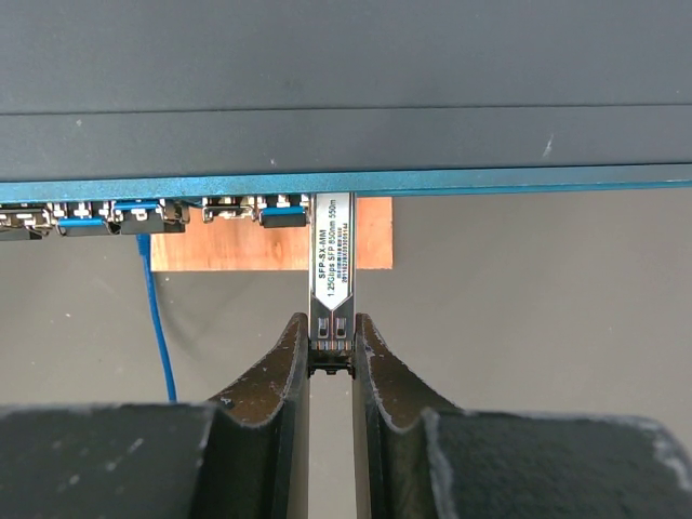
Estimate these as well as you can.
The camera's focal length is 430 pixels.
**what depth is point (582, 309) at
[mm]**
Close to 438 mm.

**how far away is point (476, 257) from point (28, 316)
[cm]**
Estimated: 42.2 cm.

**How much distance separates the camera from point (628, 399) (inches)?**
Its depth is about 17.5 in.

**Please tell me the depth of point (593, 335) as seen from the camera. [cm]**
Point (593, 335) sits about 43.9 cm away.

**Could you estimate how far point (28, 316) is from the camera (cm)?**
Estimated at 37.6 cm.

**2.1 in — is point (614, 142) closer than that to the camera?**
No.

